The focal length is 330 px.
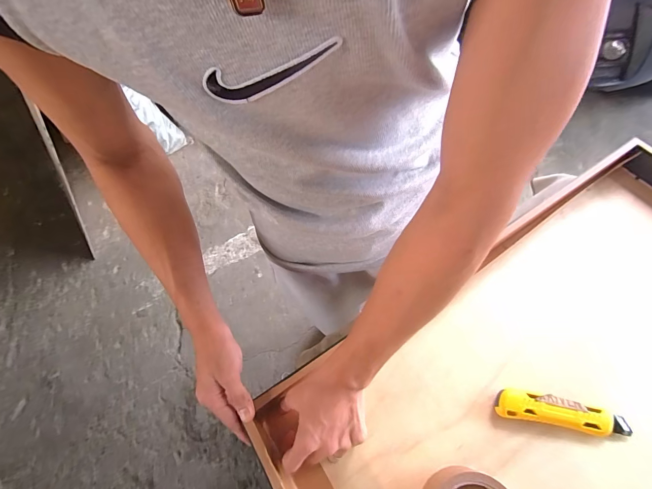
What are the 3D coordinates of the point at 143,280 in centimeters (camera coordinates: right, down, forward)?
(-74.6, 14.8, 136.8)

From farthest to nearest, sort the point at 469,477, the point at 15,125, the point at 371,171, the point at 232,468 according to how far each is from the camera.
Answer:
the point at 15,125, the point at 232,468, the point at 469,477, the point at 371,171

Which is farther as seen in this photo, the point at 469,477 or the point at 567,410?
the point at 567,410

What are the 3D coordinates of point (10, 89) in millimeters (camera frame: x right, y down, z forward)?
(-1873, -924, 1987)

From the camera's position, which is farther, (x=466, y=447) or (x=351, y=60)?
(x=466, y=447)

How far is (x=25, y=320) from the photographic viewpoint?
1342mm

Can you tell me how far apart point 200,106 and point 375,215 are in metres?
0.208

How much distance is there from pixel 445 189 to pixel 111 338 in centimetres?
142.9

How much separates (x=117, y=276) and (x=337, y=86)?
1.506 meters

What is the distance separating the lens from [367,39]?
0.541 feet

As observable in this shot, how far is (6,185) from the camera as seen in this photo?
1.715 metres

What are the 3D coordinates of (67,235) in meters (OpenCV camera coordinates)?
(-1.158, -0.042, 1.496)

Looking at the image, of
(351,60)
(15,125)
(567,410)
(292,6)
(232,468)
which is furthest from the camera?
(15,125)

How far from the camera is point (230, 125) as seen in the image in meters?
0.212

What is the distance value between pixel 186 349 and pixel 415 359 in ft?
3.440

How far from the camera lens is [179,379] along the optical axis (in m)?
1.199

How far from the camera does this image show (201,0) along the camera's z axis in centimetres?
14.7

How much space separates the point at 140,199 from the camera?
0.354m

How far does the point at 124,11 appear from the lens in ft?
0.491

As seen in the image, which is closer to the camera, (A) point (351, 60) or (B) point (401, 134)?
(A) point (351, 60)

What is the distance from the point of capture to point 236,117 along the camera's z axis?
0.211 meters

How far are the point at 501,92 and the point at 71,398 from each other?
1544 millimetres

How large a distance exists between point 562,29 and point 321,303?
0.461 m
